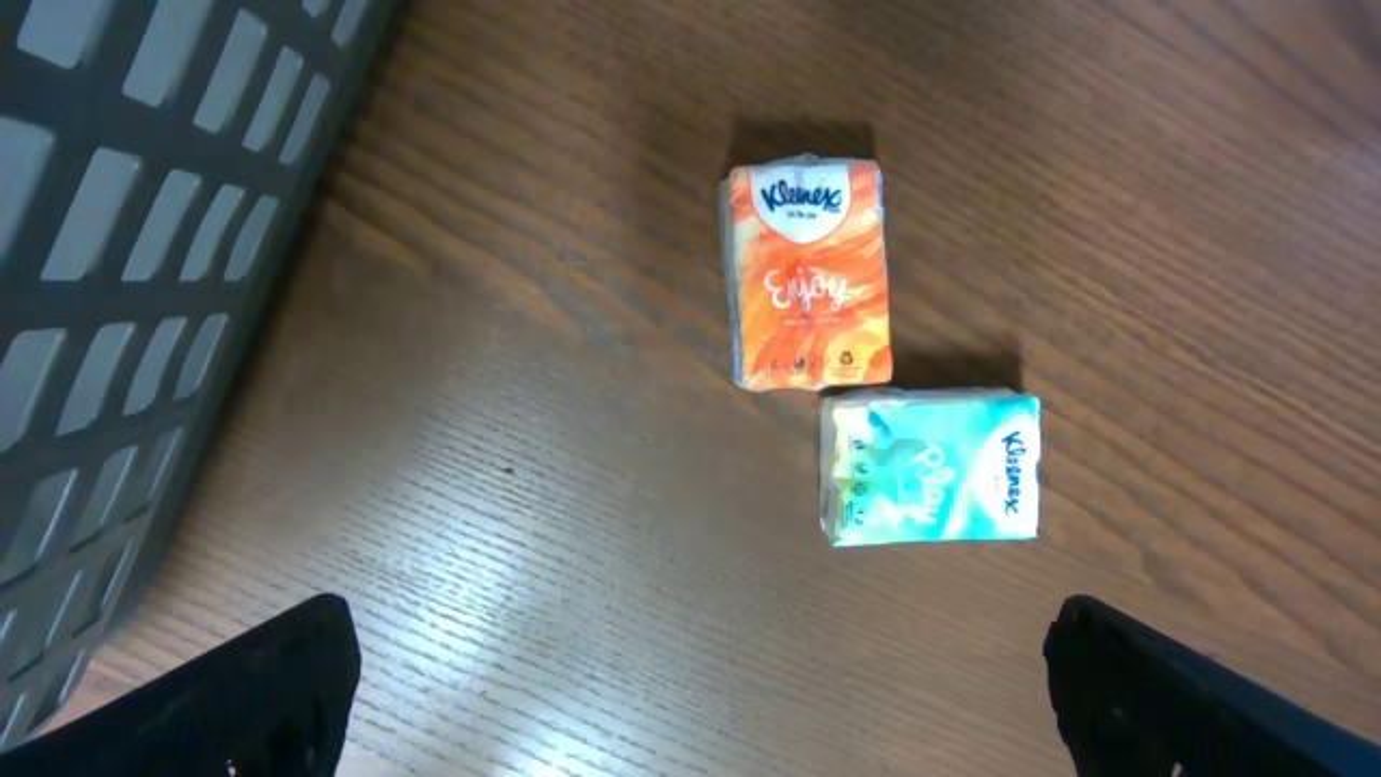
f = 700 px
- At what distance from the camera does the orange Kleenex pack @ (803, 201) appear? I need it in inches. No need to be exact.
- 9 inches
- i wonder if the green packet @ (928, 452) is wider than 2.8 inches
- no
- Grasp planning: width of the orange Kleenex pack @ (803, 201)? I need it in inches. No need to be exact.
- 2 inches
